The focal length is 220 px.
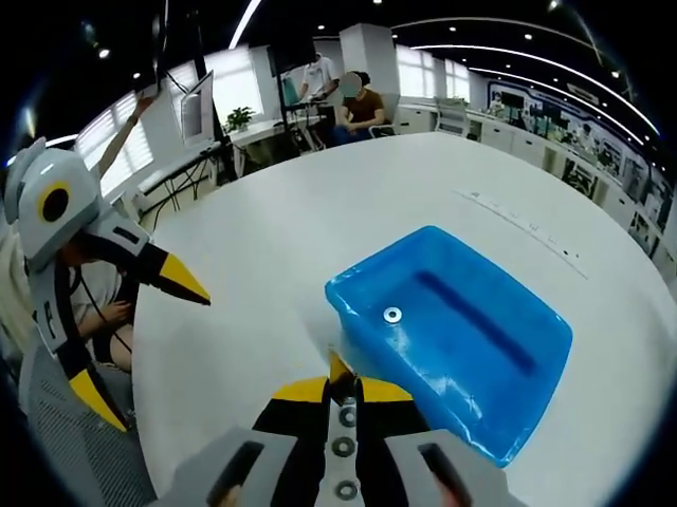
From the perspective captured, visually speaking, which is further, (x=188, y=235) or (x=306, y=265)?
(x=188, y=235)

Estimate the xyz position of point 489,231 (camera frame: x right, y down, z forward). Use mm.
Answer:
(211, -49, 268)

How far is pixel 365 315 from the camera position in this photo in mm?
189

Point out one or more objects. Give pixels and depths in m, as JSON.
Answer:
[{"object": "blue plastic container", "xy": [497, 391], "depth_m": 0.125}]

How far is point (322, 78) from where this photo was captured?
1814 mm

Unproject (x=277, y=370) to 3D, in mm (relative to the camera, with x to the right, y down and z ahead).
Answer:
(-54, 87, 168)

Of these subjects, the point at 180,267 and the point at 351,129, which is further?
the point at 351,129

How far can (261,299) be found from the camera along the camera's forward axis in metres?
0.226

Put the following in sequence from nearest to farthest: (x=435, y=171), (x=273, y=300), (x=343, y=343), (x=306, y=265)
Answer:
1. (x=343, y=343)
2. (x=273, y=300)
3. (x=306, y=265)
4. (x=435, y=171)

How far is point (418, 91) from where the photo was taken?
11.073 feet

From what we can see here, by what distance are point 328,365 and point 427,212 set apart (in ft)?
0.842

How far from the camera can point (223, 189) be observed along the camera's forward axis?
49.7 centimetres

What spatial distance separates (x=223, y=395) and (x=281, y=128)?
6.729ft

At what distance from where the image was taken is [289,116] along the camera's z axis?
1.759 metres

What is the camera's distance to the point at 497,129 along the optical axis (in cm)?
144.2

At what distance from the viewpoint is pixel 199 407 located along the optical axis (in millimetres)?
139

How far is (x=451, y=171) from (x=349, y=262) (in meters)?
0.366

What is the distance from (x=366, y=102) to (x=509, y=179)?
5.391ft
